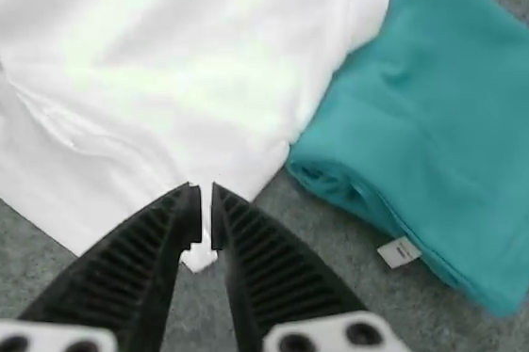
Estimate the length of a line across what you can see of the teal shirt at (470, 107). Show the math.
True size ≈ 14.3 cm
Opposite edges: (389, 234), (524, 24)
Size in the image = √((524 − 389)² + (234 − 24)²) = 250 px
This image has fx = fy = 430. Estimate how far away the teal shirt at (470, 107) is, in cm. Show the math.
Distance from the camera = focal length × true size ÷ size in the image = 430 × 14.3 ÷ 250 = 24.6 cm
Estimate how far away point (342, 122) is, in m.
0.209
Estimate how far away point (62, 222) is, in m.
0.209
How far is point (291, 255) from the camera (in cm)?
9.9
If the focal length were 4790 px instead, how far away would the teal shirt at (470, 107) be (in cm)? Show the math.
Distance from the camera = focal length × true size ÷ size in the image = 4790 × 14.3 ÷ 250 = 274.0 cm
